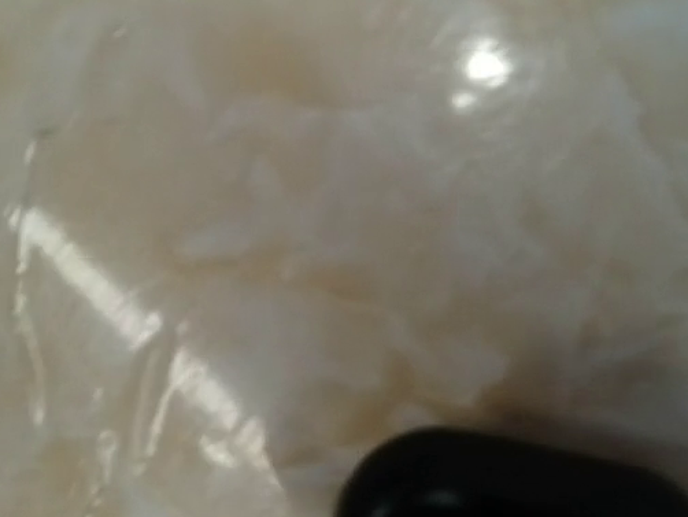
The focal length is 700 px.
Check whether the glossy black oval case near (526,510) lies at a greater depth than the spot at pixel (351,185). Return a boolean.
False
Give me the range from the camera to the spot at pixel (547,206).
About 0.123 m
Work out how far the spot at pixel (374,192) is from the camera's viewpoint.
About 0.132 m
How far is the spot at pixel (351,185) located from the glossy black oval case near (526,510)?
About 0.066 m
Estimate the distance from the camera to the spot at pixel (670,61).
About 0.117 m
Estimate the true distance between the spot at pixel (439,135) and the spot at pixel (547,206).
About 0.024 m
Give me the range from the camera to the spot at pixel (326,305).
About 0.135 m
